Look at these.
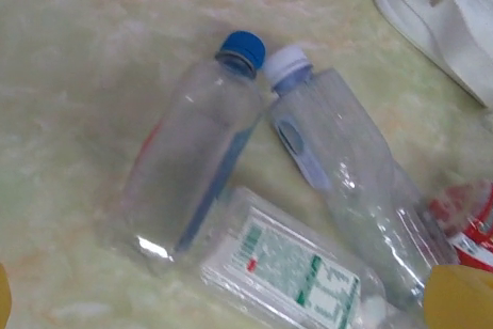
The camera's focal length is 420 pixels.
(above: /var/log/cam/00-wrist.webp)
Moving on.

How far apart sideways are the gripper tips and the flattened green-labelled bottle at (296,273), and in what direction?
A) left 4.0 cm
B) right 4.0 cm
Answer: B
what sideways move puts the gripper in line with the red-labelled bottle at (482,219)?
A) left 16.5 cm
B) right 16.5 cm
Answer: B
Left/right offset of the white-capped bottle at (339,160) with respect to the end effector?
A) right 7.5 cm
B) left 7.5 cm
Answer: A
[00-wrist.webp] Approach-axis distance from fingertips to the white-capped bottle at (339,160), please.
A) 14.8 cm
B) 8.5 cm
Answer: A
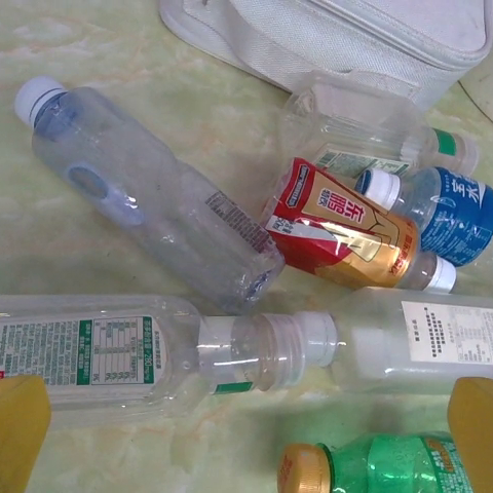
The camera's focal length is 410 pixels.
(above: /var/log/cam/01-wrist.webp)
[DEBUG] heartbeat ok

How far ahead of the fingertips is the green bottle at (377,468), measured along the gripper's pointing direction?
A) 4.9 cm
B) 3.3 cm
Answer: A
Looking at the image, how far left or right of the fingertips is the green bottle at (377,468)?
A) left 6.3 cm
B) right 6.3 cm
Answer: B
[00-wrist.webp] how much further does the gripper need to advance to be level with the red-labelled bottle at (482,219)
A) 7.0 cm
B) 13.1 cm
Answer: B
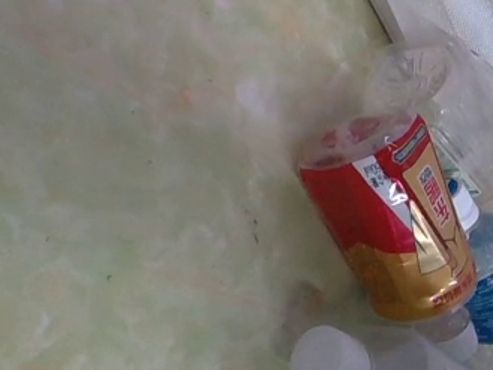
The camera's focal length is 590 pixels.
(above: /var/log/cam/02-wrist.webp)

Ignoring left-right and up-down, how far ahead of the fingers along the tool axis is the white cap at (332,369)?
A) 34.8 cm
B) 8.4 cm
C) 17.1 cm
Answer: B
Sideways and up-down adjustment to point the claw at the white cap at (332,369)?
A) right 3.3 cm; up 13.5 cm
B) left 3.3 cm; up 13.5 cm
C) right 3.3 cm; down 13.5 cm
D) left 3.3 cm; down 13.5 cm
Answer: C
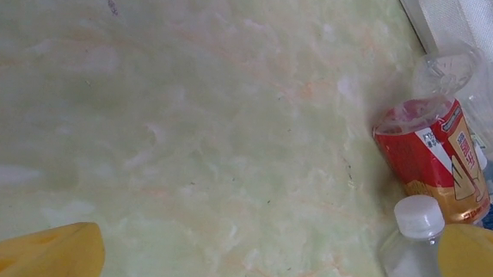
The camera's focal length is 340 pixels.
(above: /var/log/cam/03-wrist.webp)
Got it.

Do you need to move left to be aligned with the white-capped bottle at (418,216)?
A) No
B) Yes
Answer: A
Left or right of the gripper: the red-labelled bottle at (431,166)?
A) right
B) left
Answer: A
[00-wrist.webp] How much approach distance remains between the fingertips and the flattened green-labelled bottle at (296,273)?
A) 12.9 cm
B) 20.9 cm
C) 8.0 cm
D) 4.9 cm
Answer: C
